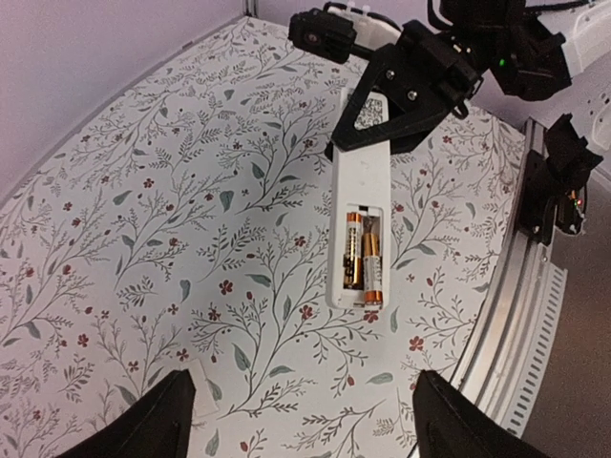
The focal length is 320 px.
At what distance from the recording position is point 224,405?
0.298 m

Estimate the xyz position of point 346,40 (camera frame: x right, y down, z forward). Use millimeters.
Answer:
(33, -142, 223)

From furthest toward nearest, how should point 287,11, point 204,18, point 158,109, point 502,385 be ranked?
1. point 287,11
2. point 204,18
3. point 158,109
4. point 502,385

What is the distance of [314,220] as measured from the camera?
1.354 ft

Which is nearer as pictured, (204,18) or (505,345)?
(505,345)

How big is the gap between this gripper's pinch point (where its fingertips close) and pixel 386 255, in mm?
113

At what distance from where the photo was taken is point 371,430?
0.290 m

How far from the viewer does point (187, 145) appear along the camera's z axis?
471 millimetres

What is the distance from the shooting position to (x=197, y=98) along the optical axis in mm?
526

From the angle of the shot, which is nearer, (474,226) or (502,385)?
(502,385)

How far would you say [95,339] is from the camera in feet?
1.054

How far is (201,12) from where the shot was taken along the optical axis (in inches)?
24.64

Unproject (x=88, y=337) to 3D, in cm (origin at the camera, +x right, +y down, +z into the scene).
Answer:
(-26.1, 13.8, 32.1)

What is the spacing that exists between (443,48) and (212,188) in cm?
33.7

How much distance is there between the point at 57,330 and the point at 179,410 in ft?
1.226

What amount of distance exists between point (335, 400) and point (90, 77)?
659mm

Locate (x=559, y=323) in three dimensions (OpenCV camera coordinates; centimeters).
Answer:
(36.1, 14.0, 34.4)

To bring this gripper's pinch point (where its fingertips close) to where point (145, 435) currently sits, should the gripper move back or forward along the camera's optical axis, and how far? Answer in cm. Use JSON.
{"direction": "back", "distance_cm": 3.2}

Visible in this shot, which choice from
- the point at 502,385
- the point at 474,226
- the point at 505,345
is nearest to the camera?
the point at 502,385

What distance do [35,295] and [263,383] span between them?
0.336 meters

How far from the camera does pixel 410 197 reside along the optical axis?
43.8 centimetres

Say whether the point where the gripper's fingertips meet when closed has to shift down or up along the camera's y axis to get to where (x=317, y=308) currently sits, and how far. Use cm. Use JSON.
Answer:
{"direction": "down", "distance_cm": 4.2}

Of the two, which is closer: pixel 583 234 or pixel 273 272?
pixel 273 272

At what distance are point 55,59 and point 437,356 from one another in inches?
28.68

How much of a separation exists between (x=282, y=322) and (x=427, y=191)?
0.272 meters

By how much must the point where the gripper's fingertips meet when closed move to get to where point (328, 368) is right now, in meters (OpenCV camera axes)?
(0.027, 0.102, 0.231)

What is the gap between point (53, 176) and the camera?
0.437m
